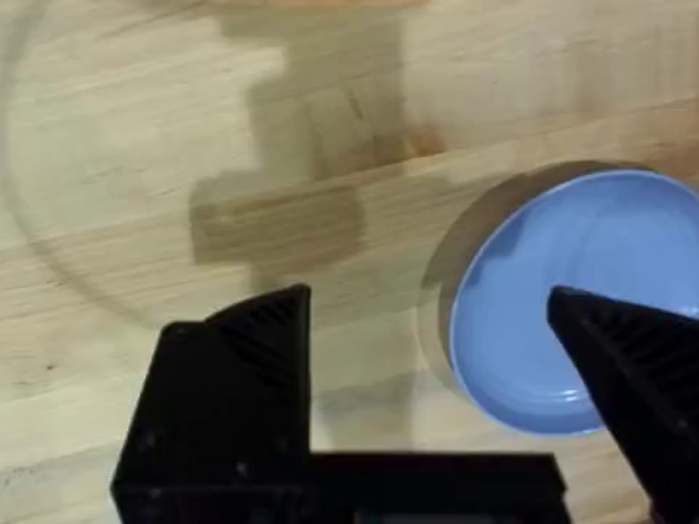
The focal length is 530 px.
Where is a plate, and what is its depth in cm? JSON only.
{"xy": [591, 277], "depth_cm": 33.5}
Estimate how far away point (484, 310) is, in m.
0.333
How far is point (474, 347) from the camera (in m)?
0.337
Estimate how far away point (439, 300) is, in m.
0.336
